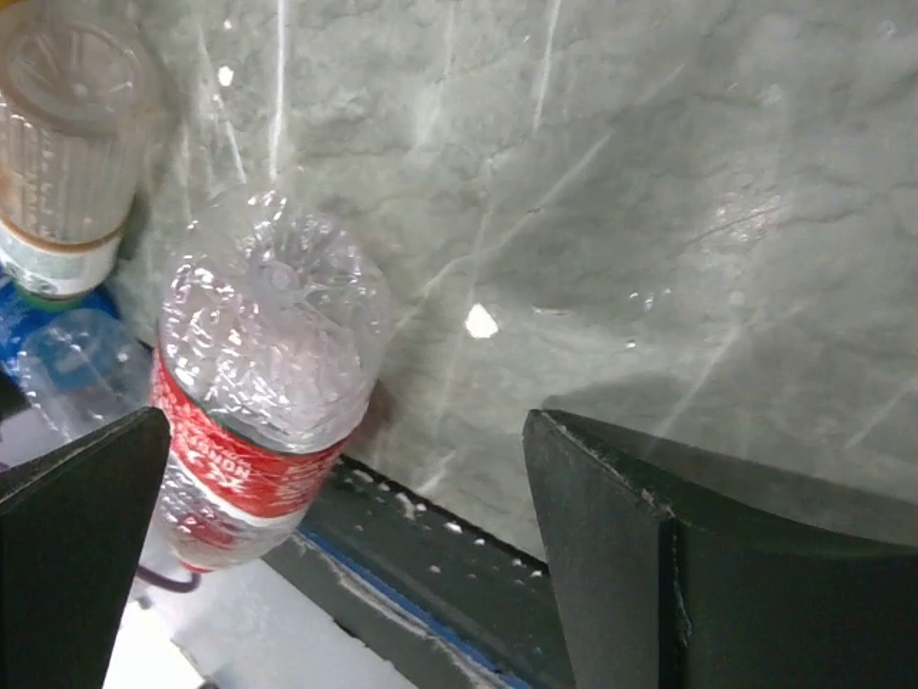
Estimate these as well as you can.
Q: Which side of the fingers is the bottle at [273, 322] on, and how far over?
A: 1.8 centimetres to the left
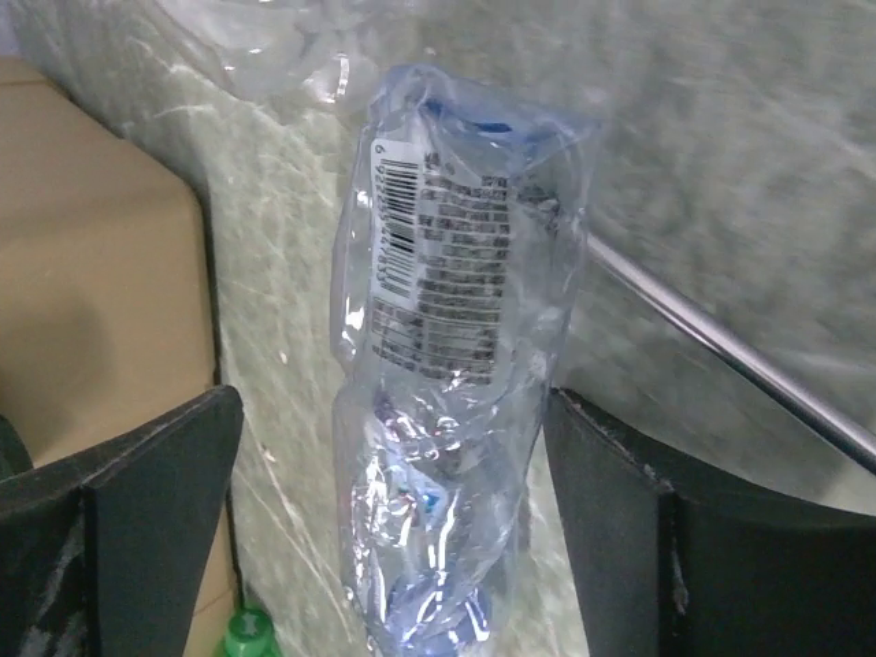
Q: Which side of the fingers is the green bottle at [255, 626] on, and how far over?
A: 10.7 centimetres to the left
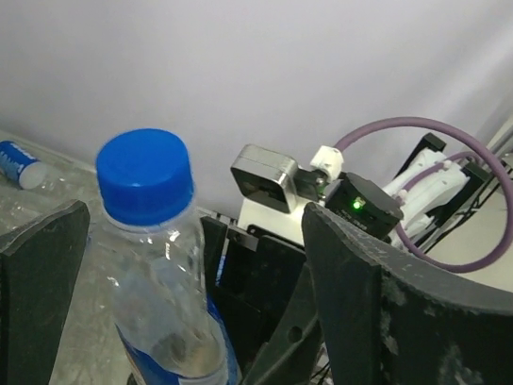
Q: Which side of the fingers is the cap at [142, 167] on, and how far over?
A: 1.4 centimetres to the left
